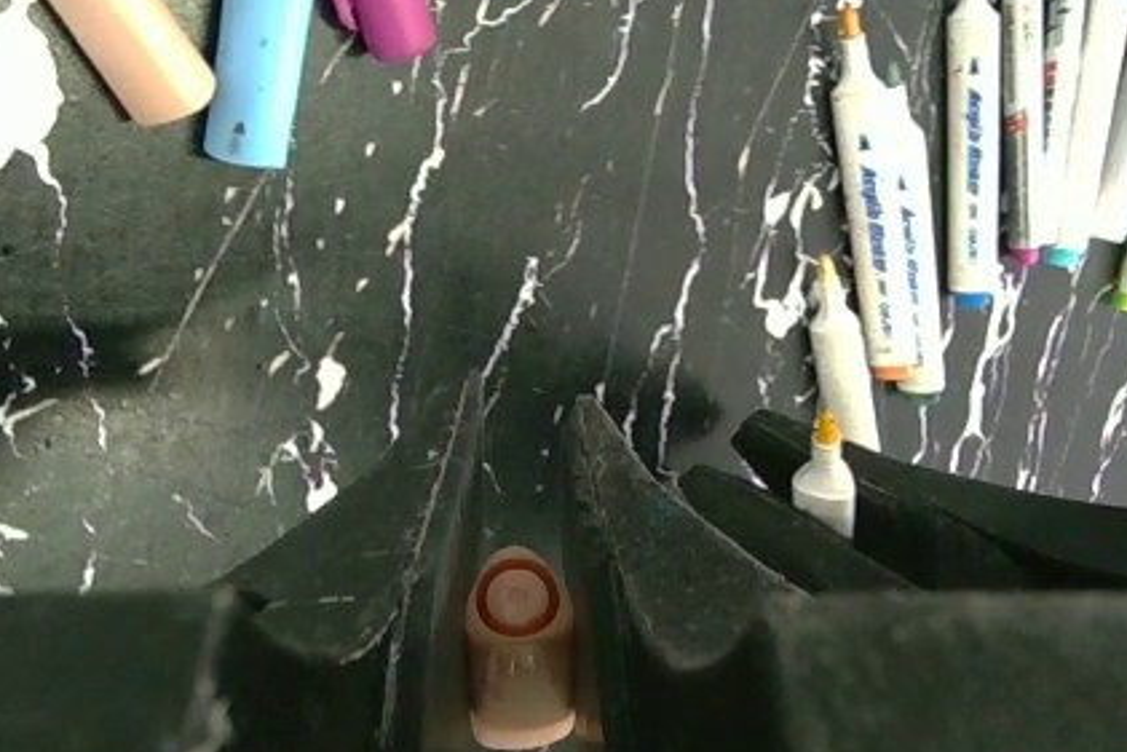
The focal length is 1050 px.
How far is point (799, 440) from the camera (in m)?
0.24
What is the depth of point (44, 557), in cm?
15.4
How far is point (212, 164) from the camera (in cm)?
15.7
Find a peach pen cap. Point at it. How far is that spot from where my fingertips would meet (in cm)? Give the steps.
Where the fingertips would meet: pixel (522, 411), depth ≈ 14.9 cm
Peach pen cap: pixel (520, 646), depth ≈ 11.4 cm
Ahead = object depth − fingertip depth = 11.4 − 14.9 = -3.5 cm
Right of the fingertips ≈ 0.0 cm
Down from the fingertips ≈ 2.1 cm
Total distance = √(ahead² + right² + down²) = √((-3.5)² + 0.0² + 2.1²) = 4.1 cm
